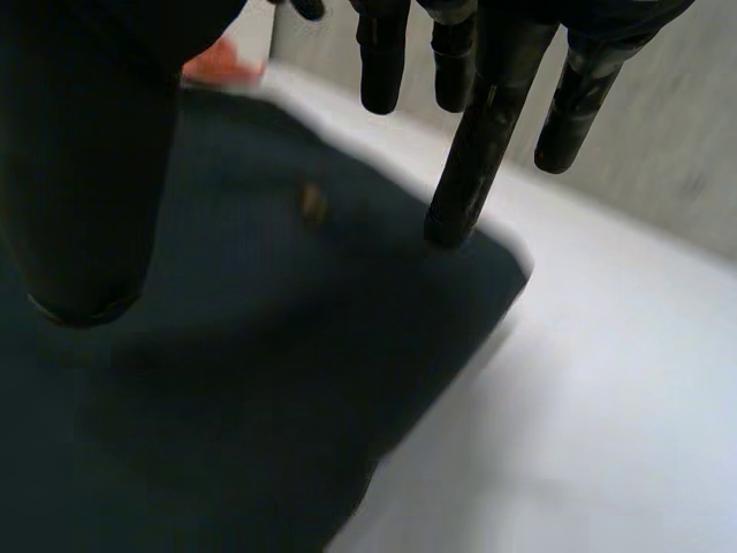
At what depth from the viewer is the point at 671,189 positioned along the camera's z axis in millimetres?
555

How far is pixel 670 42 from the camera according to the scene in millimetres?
519

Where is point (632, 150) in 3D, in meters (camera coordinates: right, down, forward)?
(0.341, -0.156, 0.571)

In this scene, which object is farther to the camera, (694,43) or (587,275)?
(694,43)

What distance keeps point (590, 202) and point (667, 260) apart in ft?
0.492

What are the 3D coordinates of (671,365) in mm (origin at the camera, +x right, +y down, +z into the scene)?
(212, 64, 310)

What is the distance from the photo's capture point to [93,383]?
0.167 metres

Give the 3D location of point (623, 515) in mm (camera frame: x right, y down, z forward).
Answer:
(113, 105, 195)

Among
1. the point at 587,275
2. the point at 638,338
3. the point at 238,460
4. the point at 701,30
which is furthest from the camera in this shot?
the point at 701,30

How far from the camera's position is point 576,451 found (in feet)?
0.723

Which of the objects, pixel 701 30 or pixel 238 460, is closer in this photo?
pixel 238 460

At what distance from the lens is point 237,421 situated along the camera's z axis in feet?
0.547

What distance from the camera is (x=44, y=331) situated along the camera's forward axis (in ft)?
0.595

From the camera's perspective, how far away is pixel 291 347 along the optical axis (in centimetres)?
20.0

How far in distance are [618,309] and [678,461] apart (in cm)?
15.3

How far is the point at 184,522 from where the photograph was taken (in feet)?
0.445

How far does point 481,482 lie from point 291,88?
0.715 meters

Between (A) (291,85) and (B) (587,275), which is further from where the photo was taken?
(A) (291,85)

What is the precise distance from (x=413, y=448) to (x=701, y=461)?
16.3 centimetres

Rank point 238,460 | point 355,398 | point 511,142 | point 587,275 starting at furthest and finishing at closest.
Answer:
1. point 511,142
2. point 587,275
3. point 355,398
4. point 238,460

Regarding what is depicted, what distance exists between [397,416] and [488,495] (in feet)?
0.165

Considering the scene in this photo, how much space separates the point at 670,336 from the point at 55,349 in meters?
0.394

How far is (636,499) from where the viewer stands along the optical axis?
0.669ft
